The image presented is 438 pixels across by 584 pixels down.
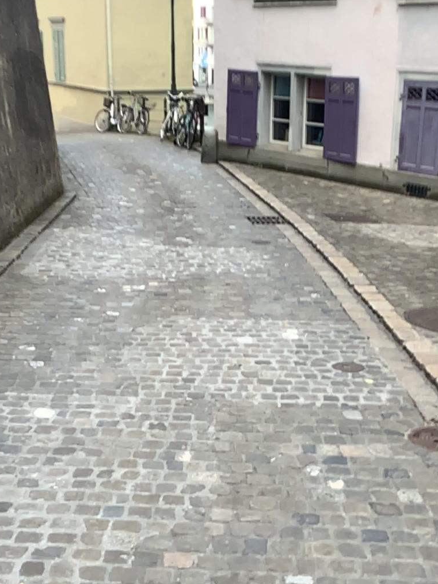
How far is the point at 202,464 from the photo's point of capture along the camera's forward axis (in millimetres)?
3610

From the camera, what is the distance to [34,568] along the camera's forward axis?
2800 mm

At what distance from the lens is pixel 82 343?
4.93 metres

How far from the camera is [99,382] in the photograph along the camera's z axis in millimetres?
4408

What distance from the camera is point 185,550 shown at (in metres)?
2.95

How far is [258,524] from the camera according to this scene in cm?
315

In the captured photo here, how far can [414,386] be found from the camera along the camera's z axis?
458 cm

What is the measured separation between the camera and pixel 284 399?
14.3 ft

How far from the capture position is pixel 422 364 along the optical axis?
4875 millimetres
